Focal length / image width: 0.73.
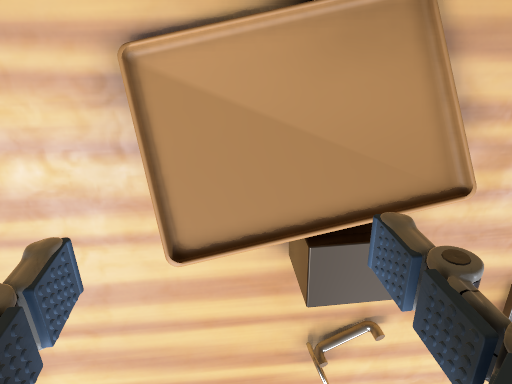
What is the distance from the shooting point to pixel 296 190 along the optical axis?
0.289 m

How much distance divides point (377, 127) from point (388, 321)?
255 millimetres

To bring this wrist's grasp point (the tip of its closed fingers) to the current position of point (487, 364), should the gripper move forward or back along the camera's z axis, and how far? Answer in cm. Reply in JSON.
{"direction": "back", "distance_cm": 5.0}

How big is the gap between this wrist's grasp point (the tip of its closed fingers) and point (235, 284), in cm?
26.3

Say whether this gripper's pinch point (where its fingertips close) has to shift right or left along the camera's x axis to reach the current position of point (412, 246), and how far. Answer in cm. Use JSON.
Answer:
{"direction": "right", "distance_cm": 5.9}

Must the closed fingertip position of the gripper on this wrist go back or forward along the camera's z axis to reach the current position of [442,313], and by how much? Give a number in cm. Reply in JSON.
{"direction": "back", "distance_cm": 3.8}

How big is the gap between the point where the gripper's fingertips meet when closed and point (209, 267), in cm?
24.9

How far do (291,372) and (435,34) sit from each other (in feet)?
1.272

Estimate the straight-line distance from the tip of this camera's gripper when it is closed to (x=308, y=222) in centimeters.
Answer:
16.0

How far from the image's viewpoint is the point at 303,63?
287 millimetres

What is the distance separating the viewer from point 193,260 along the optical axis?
0.915ft

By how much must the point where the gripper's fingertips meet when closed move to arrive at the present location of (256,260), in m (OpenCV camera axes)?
(0.010, 0.048, 0.243)

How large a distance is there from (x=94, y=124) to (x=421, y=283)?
282 mm

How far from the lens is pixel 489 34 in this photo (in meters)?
0.313

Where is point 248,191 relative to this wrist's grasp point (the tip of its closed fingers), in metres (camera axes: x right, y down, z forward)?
(0.004, -0.022, 0.150)

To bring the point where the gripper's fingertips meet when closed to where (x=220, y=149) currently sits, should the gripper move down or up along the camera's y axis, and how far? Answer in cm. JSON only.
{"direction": "up", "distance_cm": 5.4}

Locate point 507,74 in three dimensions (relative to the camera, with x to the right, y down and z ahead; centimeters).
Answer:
(22.1, -10.3, 32.9)

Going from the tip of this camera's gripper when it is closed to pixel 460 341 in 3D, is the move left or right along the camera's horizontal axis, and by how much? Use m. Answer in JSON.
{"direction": "right", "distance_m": 0.060}

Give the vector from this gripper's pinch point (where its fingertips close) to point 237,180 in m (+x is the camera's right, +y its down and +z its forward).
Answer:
(-0.004, -0.030, 0.150)

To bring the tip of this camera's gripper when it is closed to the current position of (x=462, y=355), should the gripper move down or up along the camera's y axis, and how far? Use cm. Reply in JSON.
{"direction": "down", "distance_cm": 1.9}
